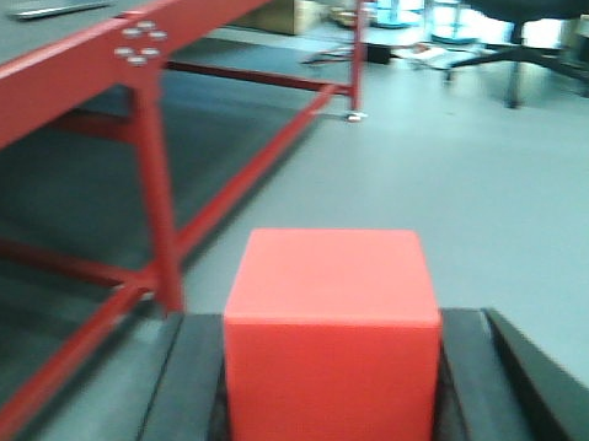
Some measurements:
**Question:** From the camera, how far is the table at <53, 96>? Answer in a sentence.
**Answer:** The table at <53, 96> lies at roughly 96.2 cm from the camera.

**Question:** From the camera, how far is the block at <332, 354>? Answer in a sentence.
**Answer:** The block at <332, 354> lies at roughly 9.5 cm from the camera.

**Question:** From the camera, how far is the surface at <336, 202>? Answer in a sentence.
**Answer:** The surface at <336, 202> lies at roughly 185.6 cm from the camera.

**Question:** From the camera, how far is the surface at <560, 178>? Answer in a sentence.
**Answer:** The surface at <560, 178> lies at roughly 200.3 cm from the camera.

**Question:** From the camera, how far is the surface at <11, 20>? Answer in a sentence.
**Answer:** The surface at <11, 20> lies at roughly 103.9 cm from the camera.

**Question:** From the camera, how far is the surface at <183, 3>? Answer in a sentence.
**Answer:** The surface at <183, 3> lies at roughly 118.7 cm from the camera.

